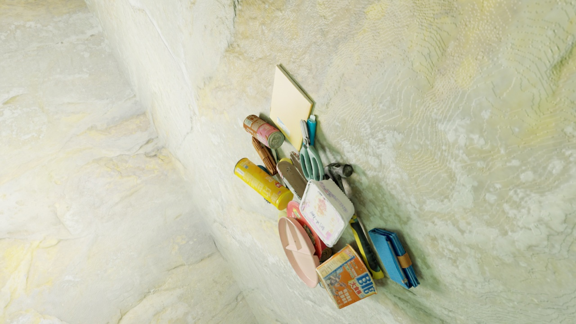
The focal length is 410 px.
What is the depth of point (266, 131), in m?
1.19
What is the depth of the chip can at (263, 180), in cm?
132.4
